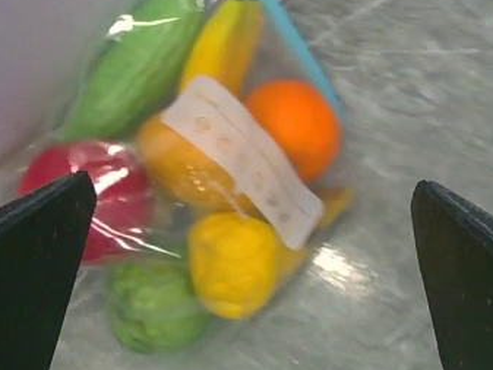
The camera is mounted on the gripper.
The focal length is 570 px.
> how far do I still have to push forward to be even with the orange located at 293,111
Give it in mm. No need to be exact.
Around 170 millimeters
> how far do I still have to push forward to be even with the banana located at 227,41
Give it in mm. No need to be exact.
Around 194 millimeters
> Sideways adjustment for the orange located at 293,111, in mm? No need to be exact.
Right by 17 millimeters
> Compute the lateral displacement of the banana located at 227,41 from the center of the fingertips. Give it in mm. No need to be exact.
Left by 26 millimeters
